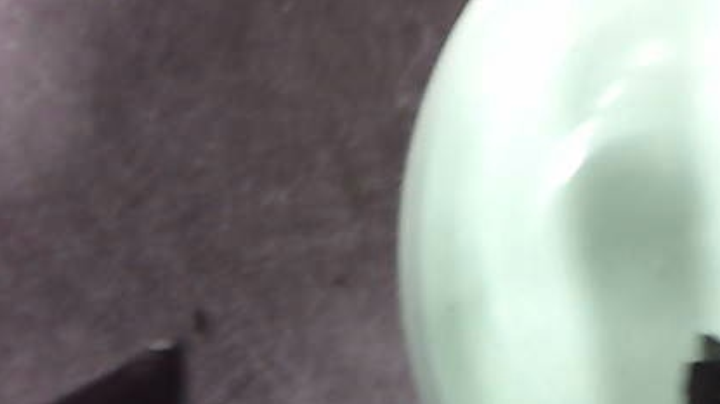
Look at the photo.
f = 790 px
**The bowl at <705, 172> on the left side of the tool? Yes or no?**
No

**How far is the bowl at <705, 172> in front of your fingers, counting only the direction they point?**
Approx. 6.0 cm

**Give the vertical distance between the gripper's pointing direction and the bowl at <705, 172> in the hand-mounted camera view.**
Up by 1.4 cm

